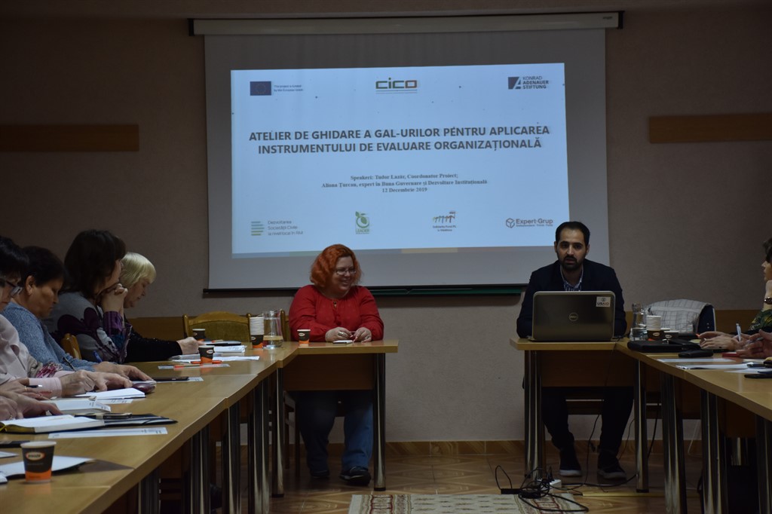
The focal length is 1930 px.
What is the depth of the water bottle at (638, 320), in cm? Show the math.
Edges: (638, 303), (638, 340)
True span ≈ 18.8 cm
Span in pixels = 340 − 303 = 37 px
Depth = focal length × true span / span in pixels = 1930 × 18.8 / 37 = 980.6 cm
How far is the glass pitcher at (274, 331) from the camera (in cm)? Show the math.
Edges: (271, 309), (274, 348)
True span ≈ 19.6 cm
Span in pixels = √((274 − 271)² + (348 − 309)²) = 39 px
Depth = focal length × true span / span in pixels = 1930 × 19.6 / 39 = 969.9 cm
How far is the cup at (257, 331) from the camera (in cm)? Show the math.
Edges: (256, 315), (256, 348)
True span ≈ 16.7 cm
Span in pixels = 348 − 315 = 33 px
Depth = focal length × true span / span in pixels = 1930 × 16.7 / 33 = 976.7 cm
